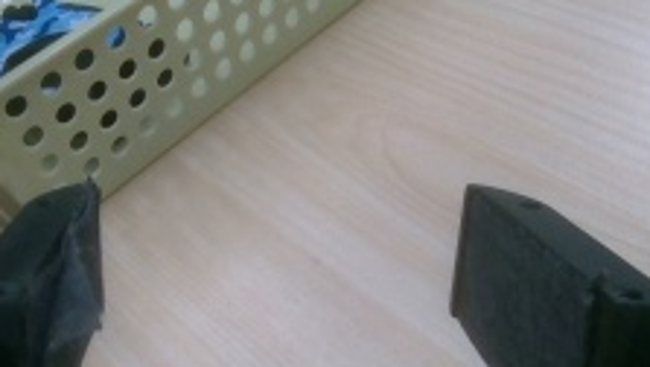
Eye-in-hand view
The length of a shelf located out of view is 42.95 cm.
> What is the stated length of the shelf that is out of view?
The stated length of the shelf is 42.95 cm.
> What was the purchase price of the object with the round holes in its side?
The purchase price cannot be determined from the photo.
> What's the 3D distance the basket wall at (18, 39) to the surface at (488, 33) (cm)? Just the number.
23.4
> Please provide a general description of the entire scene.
The photo shows a pale surface with a wood-grain pattern, with part of a perforated, yellowish-green basket in the upper left. Something blue and dark is partly visible inside the basket. Two dark gripper fingers extend into view from the lower left and lower right.
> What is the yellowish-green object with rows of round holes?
It appears to be a perforated basket, only part of which is in view.
